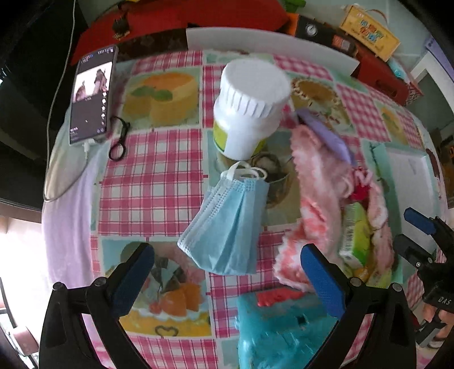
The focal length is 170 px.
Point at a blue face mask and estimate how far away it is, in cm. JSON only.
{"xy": [221, 238], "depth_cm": 14.4}
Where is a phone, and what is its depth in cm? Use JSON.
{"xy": [88, 123], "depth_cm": 17.0}
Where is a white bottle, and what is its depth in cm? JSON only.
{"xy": [254, 94], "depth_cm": 9.4}
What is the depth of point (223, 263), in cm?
14.1
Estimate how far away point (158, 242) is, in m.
0.163
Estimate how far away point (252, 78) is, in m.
0.096
